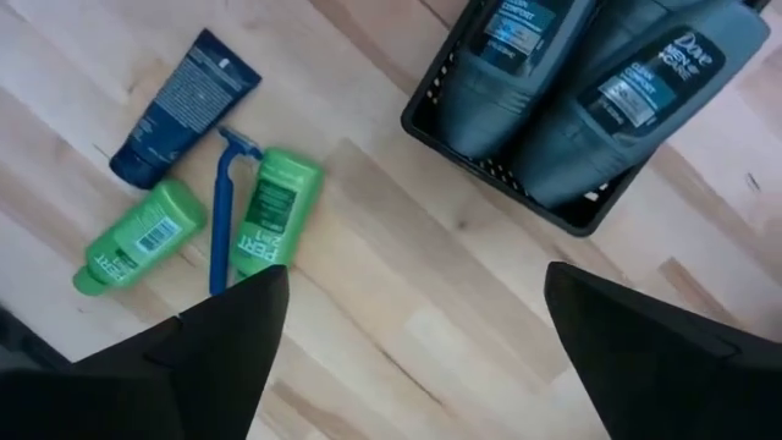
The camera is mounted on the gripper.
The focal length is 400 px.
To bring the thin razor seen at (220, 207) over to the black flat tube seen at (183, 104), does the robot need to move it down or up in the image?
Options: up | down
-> up
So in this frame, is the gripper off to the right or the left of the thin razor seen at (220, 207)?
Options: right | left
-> right
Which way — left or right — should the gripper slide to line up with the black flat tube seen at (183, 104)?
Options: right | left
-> left
